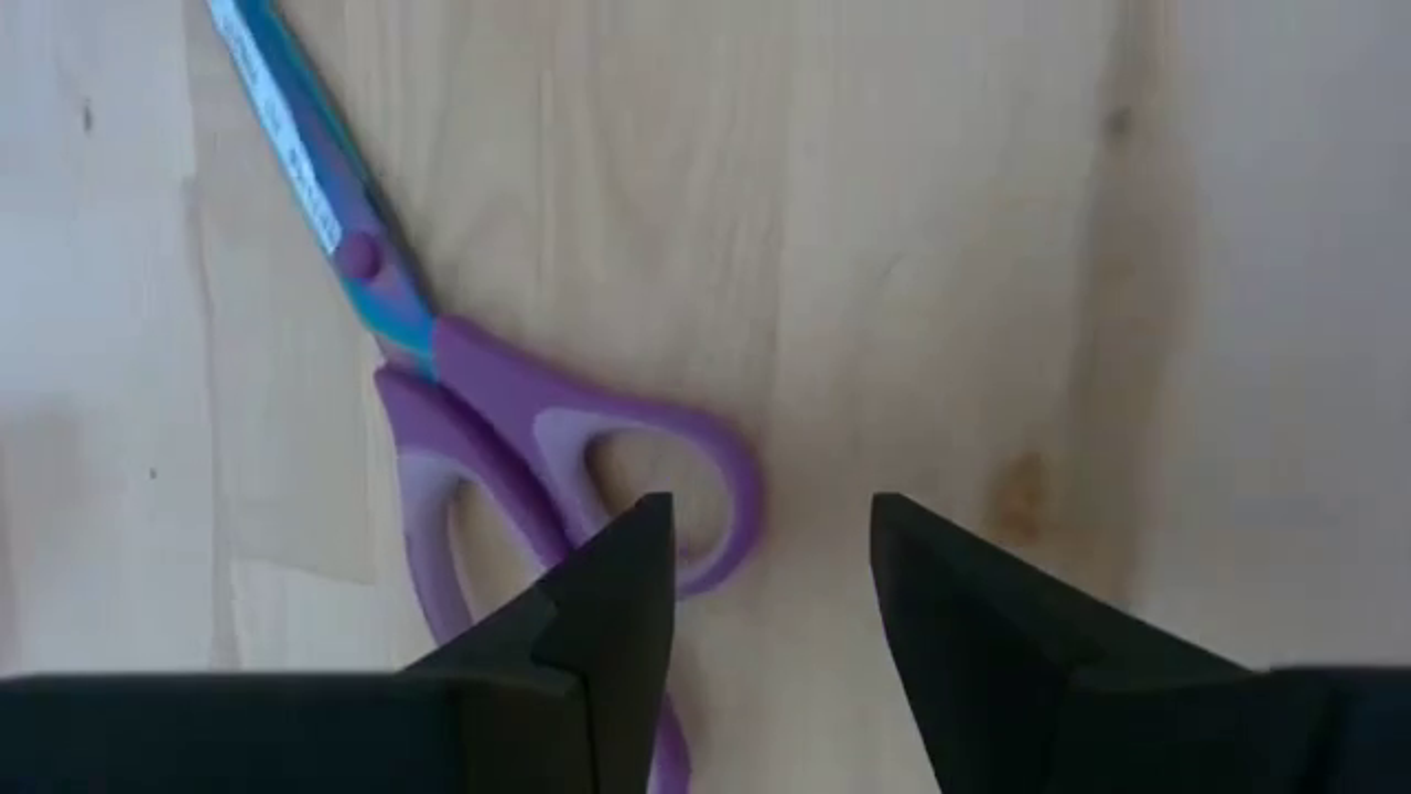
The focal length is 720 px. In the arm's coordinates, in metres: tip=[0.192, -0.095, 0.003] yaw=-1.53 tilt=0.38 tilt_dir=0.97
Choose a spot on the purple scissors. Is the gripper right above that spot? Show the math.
Purple scissors: at (497, 420)
Where the gripper would land: (796, 503)
Gap right in the image ≈ -0.056 m
Gap up in the image ≈ 0.012 m
Image right, in the arm's axes = (cos(yaw), sin(yaw)) = (cos(-1.53), sin(-1.53)) = (0.041, -0.999)
Image up, in the arm's axes = (-sin(yaw), cos(yaw)) = (0.999, 0.041)
Move = gap right × image right + gap up × image up = -0.056 × (0.041, -0.999) + 0.012 × (0.999, 0.041) = (0.010, 0.056) m
Target = tip + move = (0.192, -0.095) + (0.010, 0.056) = (0.202, -0.039) m
Distance to move = √(0.010² + 0.056²) = 0.057 m
Lined up (within 0.02 m)? 0.057 ≥ 0.02, so no
